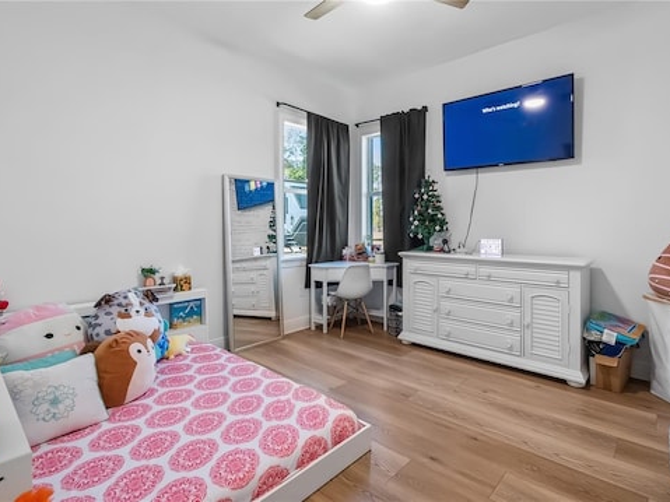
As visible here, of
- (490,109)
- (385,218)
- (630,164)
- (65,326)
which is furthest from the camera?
(385,218)

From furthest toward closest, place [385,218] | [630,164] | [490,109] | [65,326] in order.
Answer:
[385,218] → [490,109] → [630,164] → [65,326]

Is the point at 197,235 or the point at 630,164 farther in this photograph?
the point at 197,235

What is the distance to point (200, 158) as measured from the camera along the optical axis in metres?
3.32

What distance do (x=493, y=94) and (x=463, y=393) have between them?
2550 mm

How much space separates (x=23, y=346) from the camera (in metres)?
2.02

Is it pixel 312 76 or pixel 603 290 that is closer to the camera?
pixel 603 290

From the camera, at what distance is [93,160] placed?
275 cm

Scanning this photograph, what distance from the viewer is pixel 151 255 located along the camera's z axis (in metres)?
3.05

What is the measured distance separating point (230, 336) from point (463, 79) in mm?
3302

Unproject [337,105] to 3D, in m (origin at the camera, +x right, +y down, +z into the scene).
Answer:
(0.05, -1.70, 4.36)

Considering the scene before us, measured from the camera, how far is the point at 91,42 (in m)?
2.73

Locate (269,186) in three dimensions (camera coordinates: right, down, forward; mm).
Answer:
(-635, -638, 3755)

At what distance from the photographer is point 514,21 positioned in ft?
9.41

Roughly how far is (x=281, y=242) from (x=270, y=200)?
445 millimetres

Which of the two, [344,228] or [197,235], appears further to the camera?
[344,228]

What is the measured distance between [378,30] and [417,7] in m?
0.42

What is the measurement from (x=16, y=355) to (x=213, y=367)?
3.05 feet

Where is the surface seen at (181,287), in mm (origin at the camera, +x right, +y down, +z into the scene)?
(-1229, 296, 3127)

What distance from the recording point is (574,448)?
1775 millimetres

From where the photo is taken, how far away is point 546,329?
2.61m

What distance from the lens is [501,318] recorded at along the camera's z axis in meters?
2.85

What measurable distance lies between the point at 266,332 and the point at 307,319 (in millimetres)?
578
